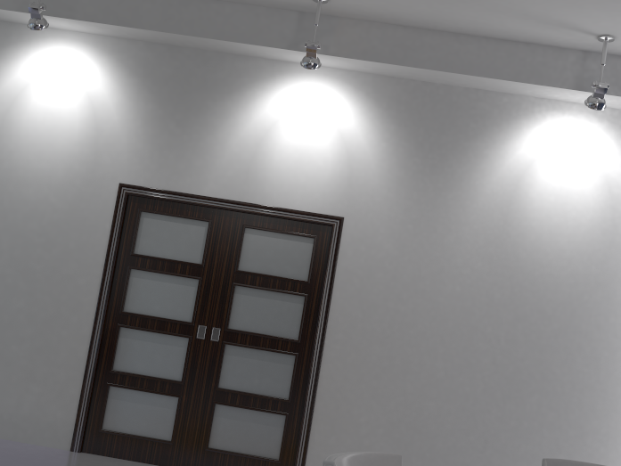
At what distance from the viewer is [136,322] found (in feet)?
19.8

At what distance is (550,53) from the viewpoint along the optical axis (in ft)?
18.9

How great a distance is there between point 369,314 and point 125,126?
7.84 ft

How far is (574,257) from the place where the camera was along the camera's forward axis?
19.4 feet

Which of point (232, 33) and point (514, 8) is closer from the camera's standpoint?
point (514, 8)

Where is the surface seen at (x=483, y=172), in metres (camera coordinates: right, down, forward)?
(1.31, -0.46, 6.00)

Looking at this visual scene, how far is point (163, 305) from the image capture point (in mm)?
6067

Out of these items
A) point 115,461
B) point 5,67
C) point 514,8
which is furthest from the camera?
point 5,67

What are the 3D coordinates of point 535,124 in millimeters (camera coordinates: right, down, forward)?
(1713, -829, 6011)

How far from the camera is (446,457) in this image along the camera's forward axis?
19.1 feet

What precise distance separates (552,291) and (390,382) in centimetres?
139

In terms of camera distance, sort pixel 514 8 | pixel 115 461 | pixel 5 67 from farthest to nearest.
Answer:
1. pixel 5 67
2. pixel 115 461
3. pixel 514 8

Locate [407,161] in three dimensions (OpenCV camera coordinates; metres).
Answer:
(0.74, -0.55, 6.04)

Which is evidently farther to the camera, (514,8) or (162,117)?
(162,117)

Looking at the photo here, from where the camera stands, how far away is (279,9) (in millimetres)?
5893

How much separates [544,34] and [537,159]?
955 mm

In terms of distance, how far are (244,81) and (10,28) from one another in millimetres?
1934

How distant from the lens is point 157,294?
6.08m

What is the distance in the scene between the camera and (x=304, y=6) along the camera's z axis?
5763 millimetres

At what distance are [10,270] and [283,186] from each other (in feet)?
7.25

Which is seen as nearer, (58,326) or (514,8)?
(514,8)

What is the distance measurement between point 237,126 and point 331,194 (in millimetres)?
906

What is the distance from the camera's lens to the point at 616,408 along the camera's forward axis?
5.78m
